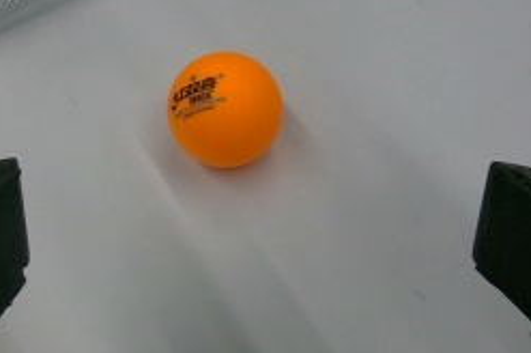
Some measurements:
**Question:** Jaw opening for the orange ball near (224, 102)? Report lengths in mm. Digits only.
**Answer:** 37

